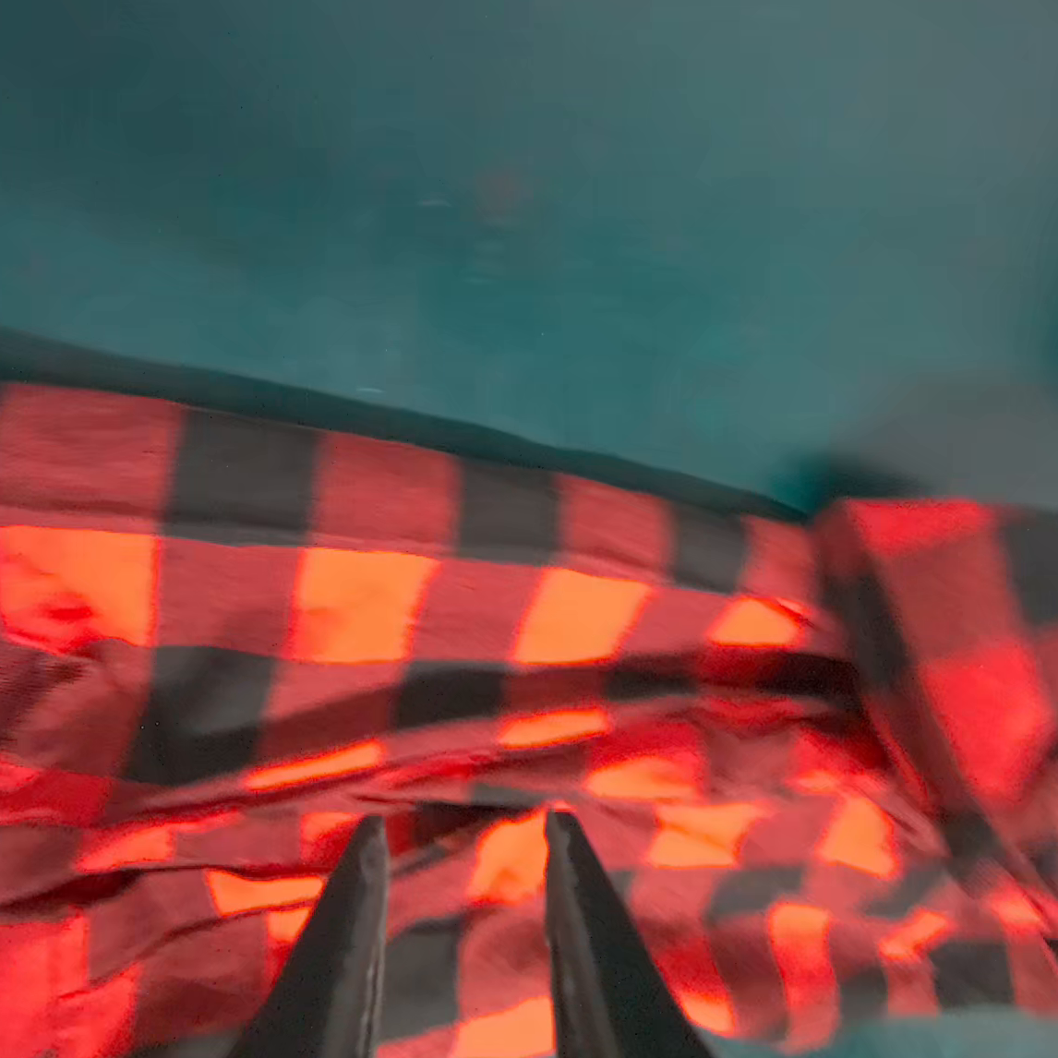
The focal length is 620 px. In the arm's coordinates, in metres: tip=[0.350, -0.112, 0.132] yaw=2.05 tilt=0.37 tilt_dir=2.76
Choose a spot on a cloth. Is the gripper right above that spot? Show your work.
Cloth: pixel (157, 633)
Where the gripper would land: (363, 600)
Offset right in the image ≈ -0.061 m
Offset up in the image ≈ -0.005 m
Image right, in the arm's axes = (cos(yaw), sin(yaw)) = (cos(2.05), sin(2.05)) = (-0.461, 0.887)
Image up, in the arm's axes = (-sin(yaw), cos(yaw)) = (-0.887, -0.461)
Move = offset right * image right + offset up * image up = -0.061 * (-0.461, 0.887) + (-0.005) * (-0.887, -0.461) = (0.033, -0.052) m
Target = tip + move = (0.350, -0.112) + (0.033, -0.052) = (0.383, -0.164) m
Distance to move = sqrt(0.033^2 + (-0.052)^2) = 0.062 m
Lined up (within 0.02 m)? 0.062 >= 0.02, so no
